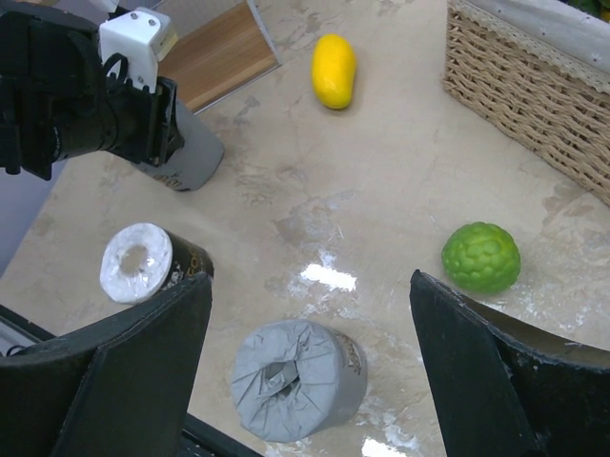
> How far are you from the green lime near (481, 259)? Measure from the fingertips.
263 millimetres.
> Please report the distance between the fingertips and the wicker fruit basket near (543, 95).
353 millimetres.
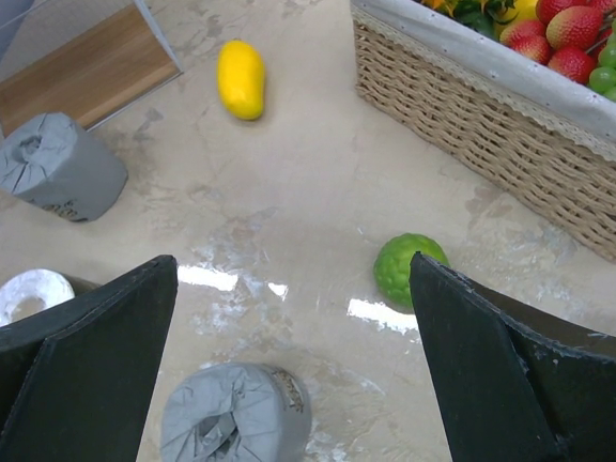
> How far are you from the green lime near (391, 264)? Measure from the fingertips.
274 millimetres.
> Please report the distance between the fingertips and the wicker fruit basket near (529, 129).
317 millimetres.
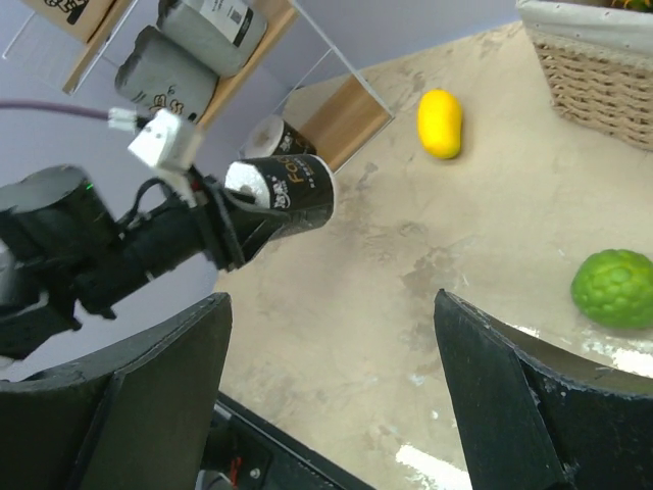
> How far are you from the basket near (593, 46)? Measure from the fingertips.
366 millimetres.
